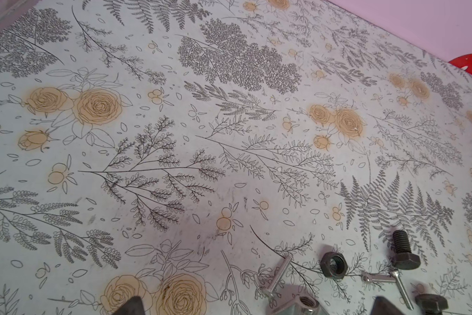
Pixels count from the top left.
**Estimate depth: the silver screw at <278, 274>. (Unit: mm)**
200 millimeters

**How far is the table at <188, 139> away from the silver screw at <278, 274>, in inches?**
5.8 inches

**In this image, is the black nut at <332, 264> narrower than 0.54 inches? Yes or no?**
no

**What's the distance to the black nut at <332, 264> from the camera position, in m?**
0.214 meters

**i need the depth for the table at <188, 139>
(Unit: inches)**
9.1 inches

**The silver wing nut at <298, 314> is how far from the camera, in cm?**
18.1 centimeters

